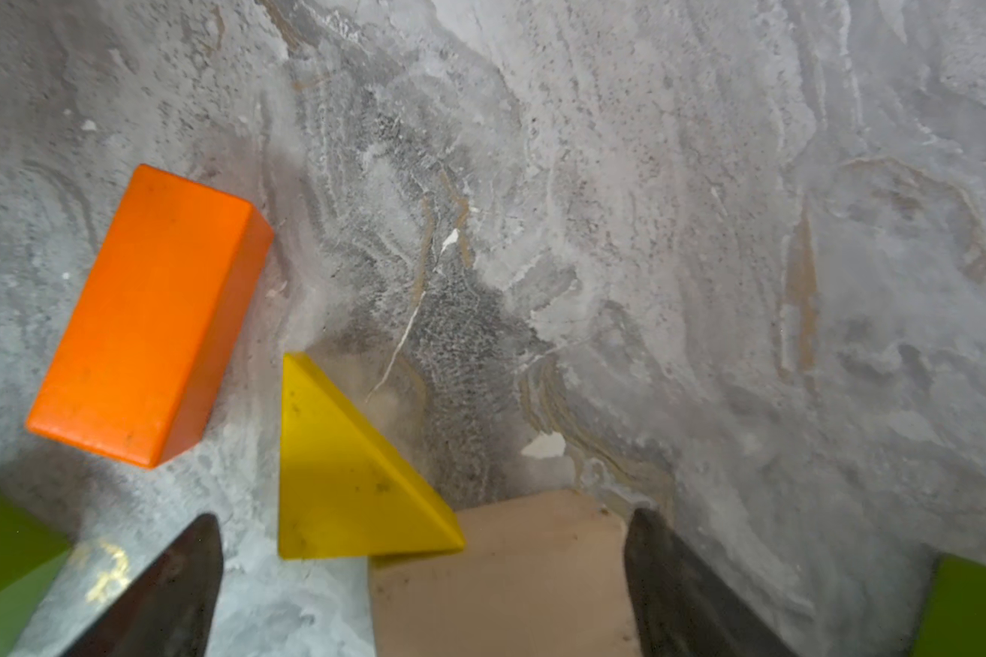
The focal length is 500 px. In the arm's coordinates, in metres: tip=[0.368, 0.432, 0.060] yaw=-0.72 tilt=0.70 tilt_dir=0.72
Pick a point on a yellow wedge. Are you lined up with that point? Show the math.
Yellow wedge: at (343, 474)
Where the gripper would land if lowered straight down: (424, 520)
Gap right in the image: about -0.019 m
Gap up in the image: about 0.009 m
Image right, in the arm's axes = (cos(yaw), sin(yaw)) = (cos(-0.72), sin(-0.72)) = (0.752, -0.659)
Image up, in the arm's axes = (-sin(yaw), cos(yaw)) = (0.659, 0.752)
Move = gap right * image right + gap up * image up = -0.019 * (0.752, -0.659) + 0.009 * (0.659, 0.752) = (-0.008, 0.019) m
Target = tip + move = (0.368, 0.432) + (-0.008, 0.019) = (0.360, 0.451) m
Length of the move = sqrt((-0.008)^2 + 0.019^2) = 0.021 m
Lined up (within 0.02 m)? 0.021 >= 0.02, so no
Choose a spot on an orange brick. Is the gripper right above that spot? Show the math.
Orange brick: at (149, 310)
Where the gripper would land if lowered straight down: (424, 520)
Gap right in the image: about -0.062 m
Gap up in the image: about 0.042 m
Image right, in the arm's axes = (cos(yaw), sin(yaw)) = (cos(-0.72), sin(-0.72)) = (0.752, -0.659)
Image up, in the arm's axes = (-sin(yaw), cos(yaw)) = (0.659, 0.752)
Move = gap right * image right + gap up * image up = -0.062 * (0.752, -0.659) + 0.042 * (0.659, 0.752) = (-0.019, 0.072) m
Target = tip + move = (0.368, 0.432) + (-0.019, 0.072) = (0.349, 0.504) m
Length of the move = sqrt((-0.019)^2 + 0.072^2) = 0.074 m
Lined up (within 0.02 m)? 0.074 >= 0.02, so no
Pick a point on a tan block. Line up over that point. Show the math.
Tan block: at (508, 599)
Where the gripper would land if lowered straight down: (424, 520)
Gap right in the image: about 0.018 m
Gap up in the image: about -0.015 m
Image right, in the arm's axes = (cos(yaw), sin(yaw)) = (cos(-0.72), sin(-0.72)) = (0.752, -0.659)
Image up, in the arm's axes = (-sin(yaw), cos(yaw)) = (0.659, 0.752)
Move = gap right * image right + gap up * image up = 0.018 * (0.752, -0.659) + (-0.015) * (0.659, 0.752) = (0.004, -0.023) m
Target = tip + move = (0.368, 0.432) + (0.004, -0.023) = (0.372, 0.409) m
Length of the move = sqrt(0.004^2 + (-0.023)^2) = 0.023 m
Lined up before the move (within 0.02 m)? 0.023 >= 0.02, so no
